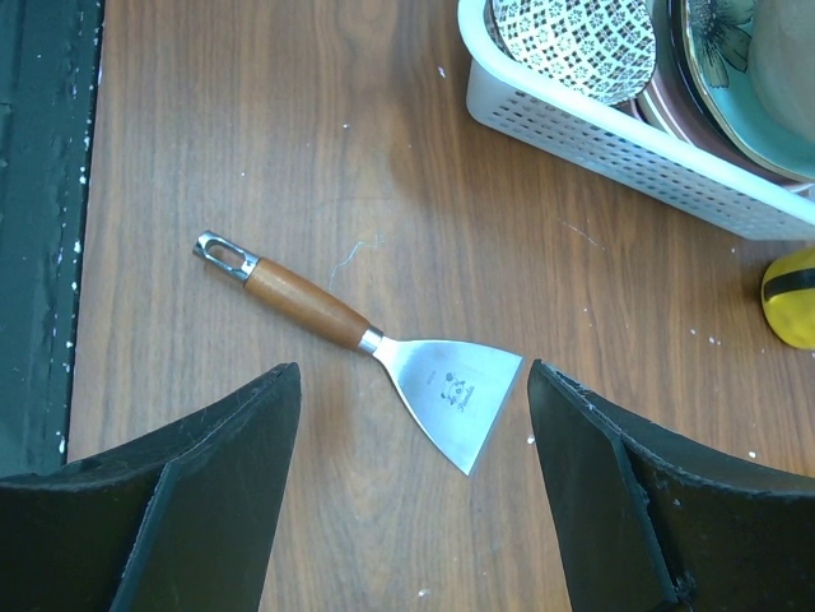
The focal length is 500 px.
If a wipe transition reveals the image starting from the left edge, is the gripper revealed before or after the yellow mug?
before

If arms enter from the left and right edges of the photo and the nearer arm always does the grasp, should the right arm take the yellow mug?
yes

